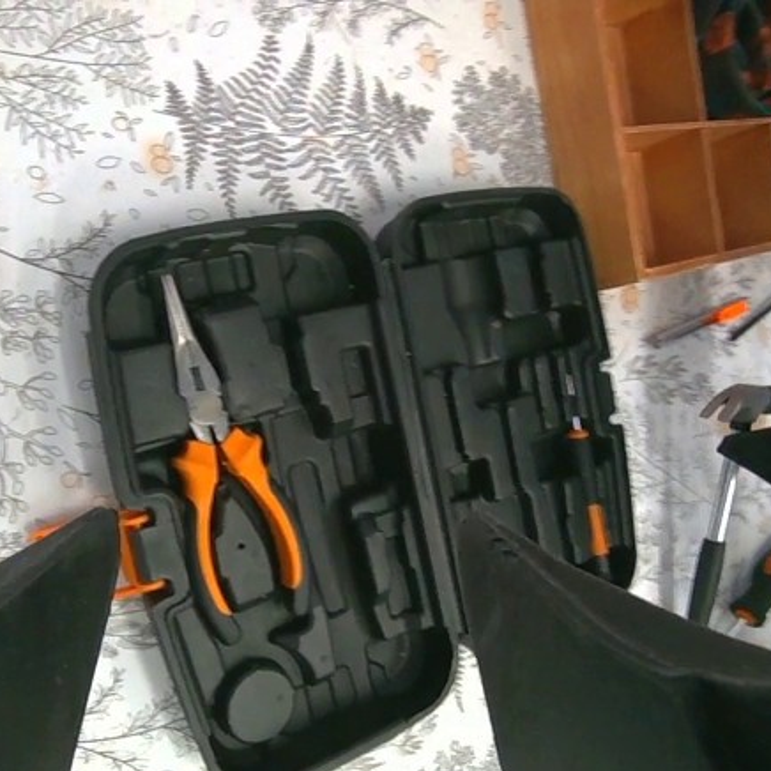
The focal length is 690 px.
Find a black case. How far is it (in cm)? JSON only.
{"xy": [398, 366], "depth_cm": 33.6}
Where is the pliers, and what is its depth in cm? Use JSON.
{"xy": [221, 442], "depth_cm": 30.2}
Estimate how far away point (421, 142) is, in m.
0.384
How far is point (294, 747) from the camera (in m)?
0.324
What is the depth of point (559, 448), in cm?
41.5
